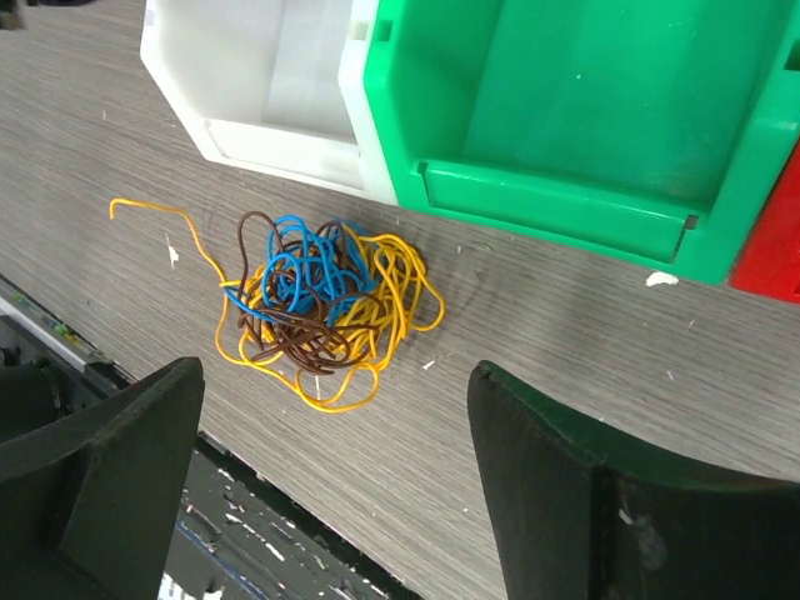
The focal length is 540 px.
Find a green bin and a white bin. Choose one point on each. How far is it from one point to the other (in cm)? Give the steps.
Green bin: pixel (589, 121), depth ≈ 21.5 cm
White bin: pixel (254, 63), depth ≈ 29.2 cm
Gap across the image ≈ 15.8 cm
Depth gap = 29.2 − 21.5 = 7.7 cm
Straight-line distance = √(gap across the image² + depth gap²) = √(15.8² + 7.7²) = 17.6 cm
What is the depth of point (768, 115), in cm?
12.5
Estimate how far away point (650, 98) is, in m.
0.203
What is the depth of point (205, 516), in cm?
36.3
